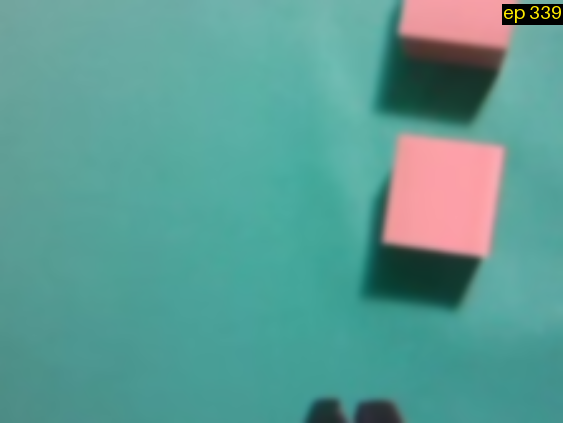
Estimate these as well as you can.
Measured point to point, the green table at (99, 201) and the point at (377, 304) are 10 cm apart.
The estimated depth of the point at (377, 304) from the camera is 23 cm.
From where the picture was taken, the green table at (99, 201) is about 25 cm away.
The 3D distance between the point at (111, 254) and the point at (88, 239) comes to 1 cm.
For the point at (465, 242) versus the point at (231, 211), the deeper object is the point at (231, 211).
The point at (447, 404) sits 23 cm from the camera.
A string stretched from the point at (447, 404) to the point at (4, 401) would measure 15 cm.
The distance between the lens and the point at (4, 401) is 26 cm.
